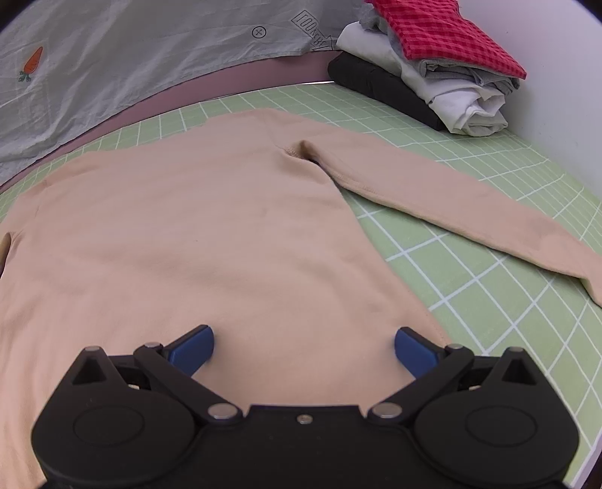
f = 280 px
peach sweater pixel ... 196,233
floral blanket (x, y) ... Can't see any floral blanket
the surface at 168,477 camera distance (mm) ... 33
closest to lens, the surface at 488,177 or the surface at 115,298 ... surface at 115,298
